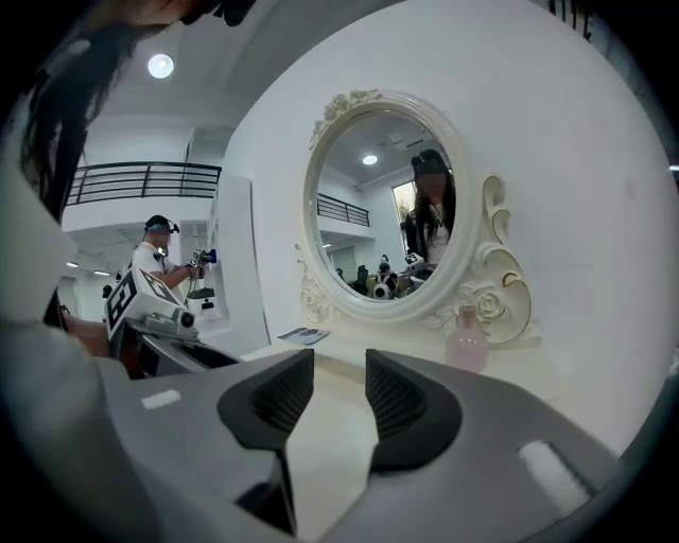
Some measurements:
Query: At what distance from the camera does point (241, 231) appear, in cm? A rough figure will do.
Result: 104 centimeters, roughly.
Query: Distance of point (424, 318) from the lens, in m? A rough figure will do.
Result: I'd say 0.32 meters.
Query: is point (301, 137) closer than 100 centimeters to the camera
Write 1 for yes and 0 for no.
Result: 1
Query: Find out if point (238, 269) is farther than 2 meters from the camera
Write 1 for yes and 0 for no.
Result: 0
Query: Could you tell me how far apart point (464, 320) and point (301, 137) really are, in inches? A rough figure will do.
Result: I'd say 33 inches.
